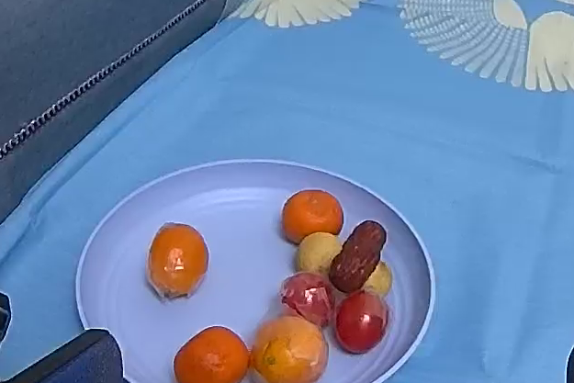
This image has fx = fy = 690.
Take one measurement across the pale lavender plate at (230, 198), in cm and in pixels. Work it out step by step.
Real size ≈ 19.8 cm
Opposite edges: (76, 292), (433, 292)
Apparent size = 433 - 76 = 357 px
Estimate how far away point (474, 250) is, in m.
0.44
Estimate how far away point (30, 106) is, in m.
0.43
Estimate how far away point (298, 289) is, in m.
0.36
